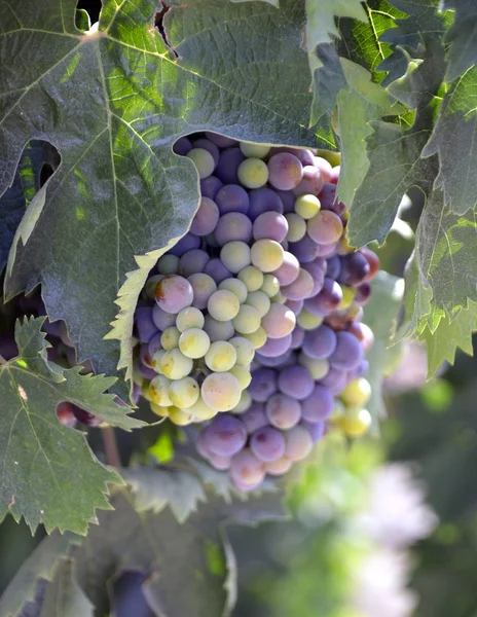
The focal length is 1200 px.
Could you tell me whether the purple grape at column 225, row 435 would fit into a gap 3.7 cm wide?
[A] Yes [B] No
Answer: A
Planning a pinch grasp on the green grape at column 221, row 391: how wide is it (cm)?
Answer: 1.4 cm
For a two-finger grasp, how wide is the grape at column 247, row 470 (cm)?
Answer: 1.4 cm
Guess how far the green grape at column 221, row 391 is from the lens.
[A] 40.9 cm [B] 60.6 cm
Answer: A
